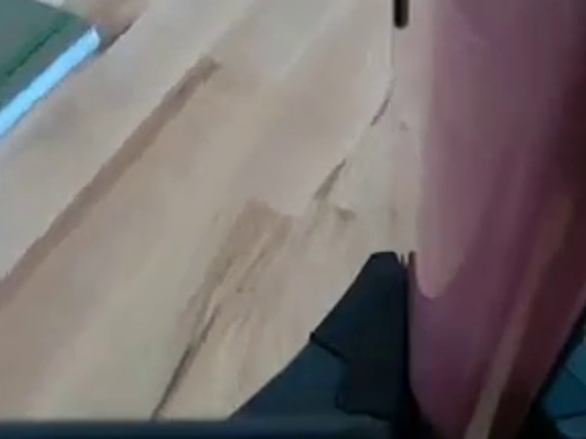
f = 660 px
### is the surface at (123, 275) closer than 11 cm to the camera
no

